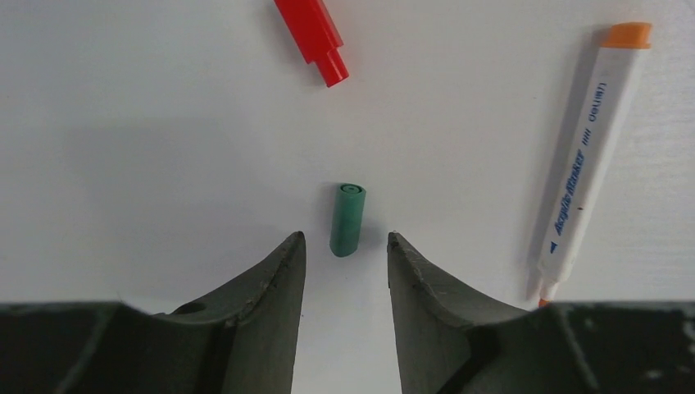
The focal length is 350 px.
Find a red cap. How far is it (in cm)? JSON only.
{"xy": [315, 44], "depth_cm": 11.8}
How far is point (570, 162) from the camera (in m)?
0.13
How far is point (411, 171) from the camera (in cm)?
14.1
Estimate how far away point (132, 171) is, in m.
0.16
